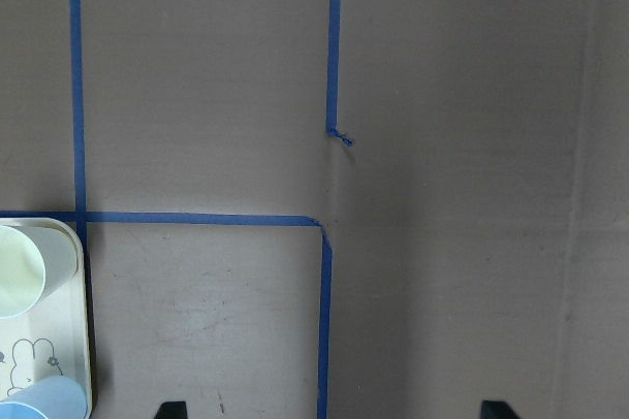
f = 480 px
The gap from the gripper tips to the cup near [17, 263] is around 430 millimeters.
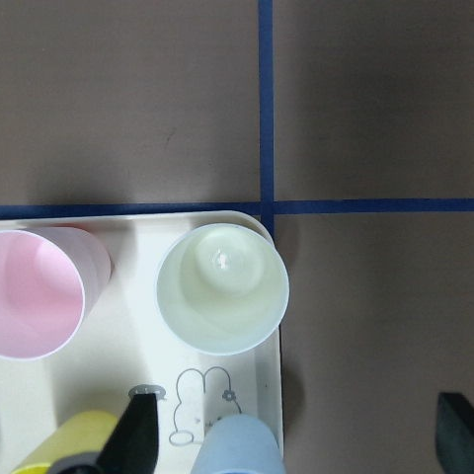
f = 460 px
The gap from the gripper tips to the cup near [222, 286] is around 192 millimeters.
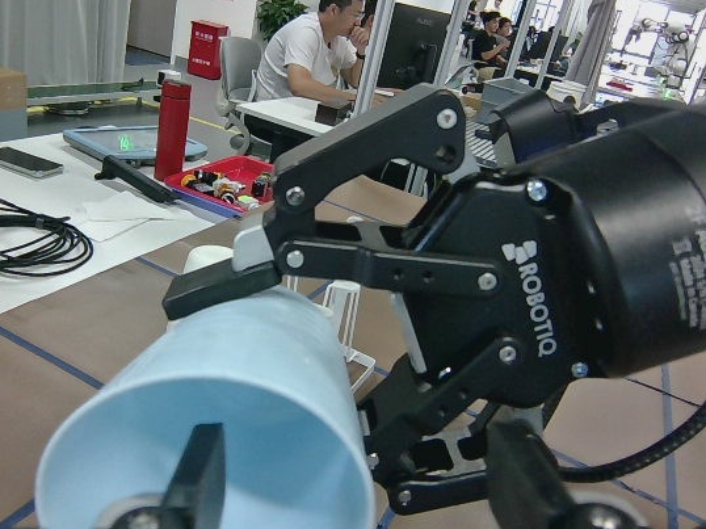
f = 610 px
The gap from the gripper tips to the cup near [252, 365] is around 44 millimeters.
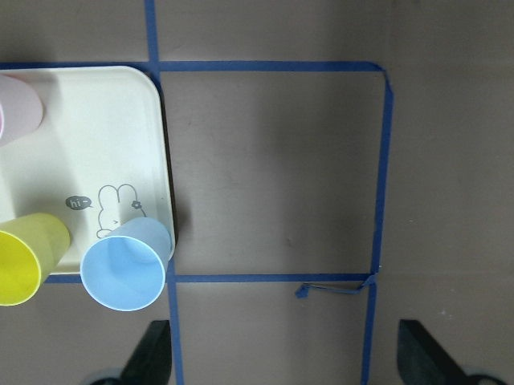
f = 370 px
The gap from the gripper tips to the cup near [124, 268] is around 288 millimeters.
